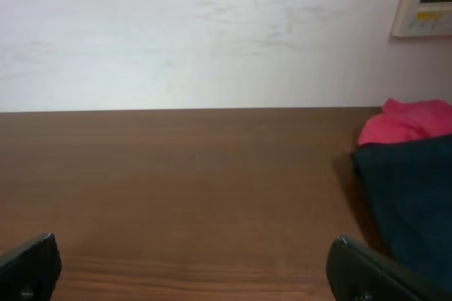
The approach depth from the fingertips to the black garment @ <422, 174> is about 24.7 cm.
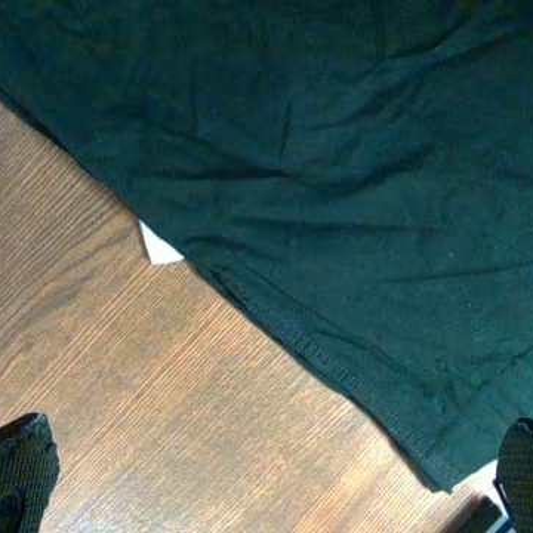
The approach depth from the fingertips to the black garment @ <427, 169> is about 23.6 cm.
